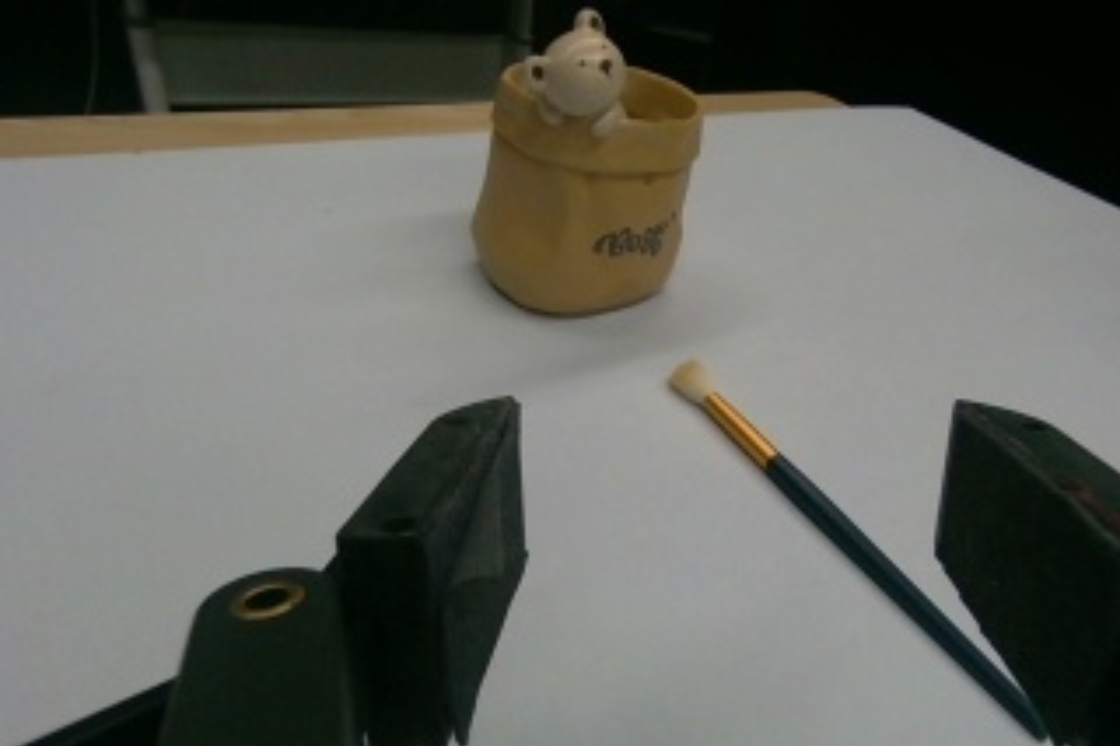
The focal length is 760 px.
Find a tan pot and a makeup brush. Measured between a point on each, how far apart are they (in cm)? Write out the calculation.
Tan pot: at (579, 218), depth ≈ 27.4 cm
Makeup brush: at (691, 380), depth ≈ 27.4 cm
Offset in the image plane ≈ 7.1 cm
Depth offset = 27.4 - 27.4 = 0.0 cm
Distance = √(offset in the image plane² + depth offset²) = √(7.1² + 0.0²) = 7.1 cm
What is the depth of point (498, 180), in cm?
28.4
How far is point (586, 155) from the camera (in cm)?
26.1
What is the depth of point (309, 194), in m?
0.340
